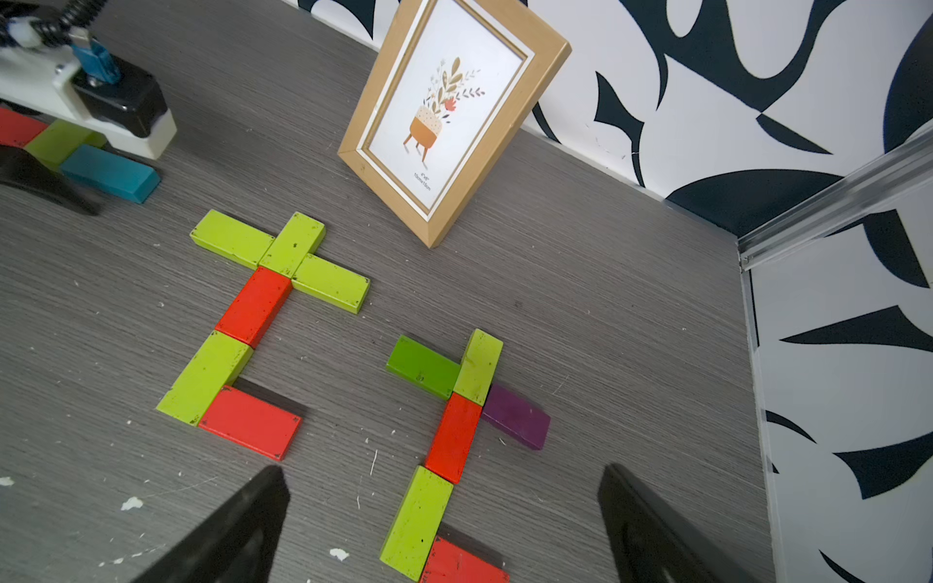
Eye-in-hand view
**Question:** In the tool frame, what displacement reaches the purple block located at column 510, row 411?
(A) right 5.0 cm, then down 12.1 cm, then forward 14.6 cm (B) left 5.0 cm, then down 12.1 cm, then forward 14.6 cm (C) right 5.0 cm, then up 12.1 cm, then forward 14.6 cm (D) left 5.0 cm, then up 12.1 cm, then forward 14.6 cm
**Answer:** (A) right 5.0 cm, then down 12.1 cm, then forward 14.6 cm

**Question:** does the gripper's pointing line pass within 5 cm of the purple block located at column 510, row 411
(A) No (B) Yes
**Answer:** (A) No

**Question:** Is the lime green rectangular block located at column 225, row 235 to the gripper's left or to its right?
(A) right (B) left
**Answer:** (B) left

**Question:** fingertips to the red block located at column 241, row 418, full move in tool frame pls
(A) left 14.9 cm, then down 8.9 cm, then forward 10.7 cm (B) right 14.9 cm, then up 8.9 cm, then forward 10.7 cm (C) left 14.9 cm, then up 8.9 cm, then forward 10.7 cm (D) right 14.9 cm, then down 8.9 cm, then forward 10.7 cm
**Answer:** (A) left 14.9 cm, then down 8.9 cm, then forward 10.7 cm

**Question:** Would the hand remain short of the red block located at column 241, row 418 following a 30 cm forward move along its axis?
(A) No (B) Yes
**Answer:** (A) No

